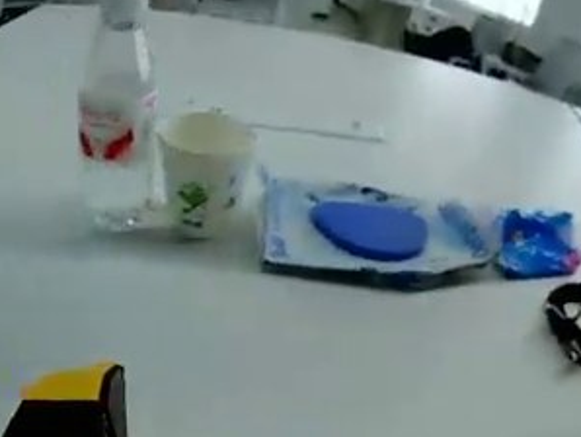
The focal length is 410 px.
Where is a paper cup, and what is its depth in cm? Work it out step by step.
Pixel: (205, 149)
Edges: (203, 114), (214, 233)
Size in the image = sqrt((214 - 203)^2 + (233 - 114)^2) = 120 px
Real size: about 9.0 cm
Distance = focal length * real size / size in the image = 410 * 9.0 / 120 = 30.8 cm
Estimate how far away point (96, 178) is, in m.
0.25
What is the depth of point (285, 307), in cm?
27.6
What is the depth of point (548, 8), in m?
2.73
